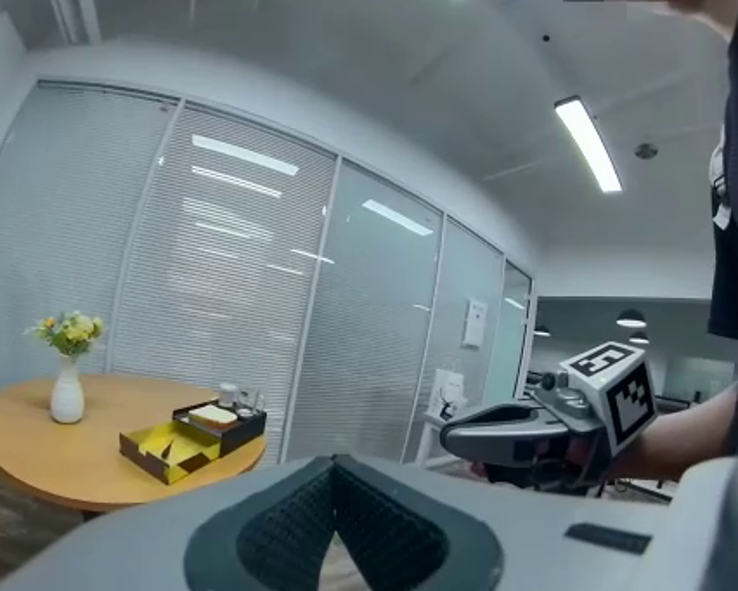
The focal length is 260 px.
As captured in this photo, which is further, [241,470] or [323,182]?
[323,182]

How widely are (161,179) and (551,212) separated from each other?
4745 millimetres

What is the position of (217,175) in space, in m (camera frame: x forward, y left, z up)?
(1.313, 0.856, 0.724)

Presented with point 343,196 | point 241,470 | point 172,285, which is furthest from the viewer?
point 343,196

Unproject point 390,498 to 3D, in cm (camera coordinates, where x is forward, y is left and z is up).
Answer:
(7.0, -0.9, -6.4)

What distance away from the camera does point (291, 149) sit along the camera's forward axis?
62.29 inches

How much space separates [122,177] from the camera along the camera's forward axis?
1006 mm

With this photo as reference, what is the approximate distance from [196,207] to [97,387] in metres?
1.053

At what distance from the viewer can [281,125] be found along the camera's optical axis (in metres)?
1.515

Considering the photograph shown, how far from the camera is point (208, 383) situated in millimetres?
1238

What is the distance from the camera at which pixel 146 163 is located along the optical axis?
1082mm

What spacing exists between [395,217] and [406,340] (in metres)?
0.968

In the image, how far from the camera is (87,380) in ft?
2.215

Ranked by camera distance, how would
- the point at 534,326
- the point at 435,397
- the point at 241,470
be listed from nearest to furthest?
the point at 241,470 < the point at 435,397 < the point at 534,326

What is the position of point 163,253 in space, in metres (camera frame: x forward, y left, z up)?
(1.141, 1.083, 0.249)

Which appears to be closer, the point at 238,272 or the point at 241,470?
the point at 241,470

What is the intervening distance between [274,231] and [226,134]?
700mm

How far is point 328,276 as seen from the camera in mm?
1693

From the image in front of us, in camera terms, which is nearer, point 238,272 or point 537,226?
point 238,272

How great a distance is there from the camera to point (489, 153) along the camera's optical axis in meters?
2.853

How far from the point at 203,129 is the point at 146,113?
14.86 inches

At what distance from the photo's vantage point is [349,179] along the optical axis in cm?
181.7

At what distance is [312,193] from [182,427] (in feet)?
4.976
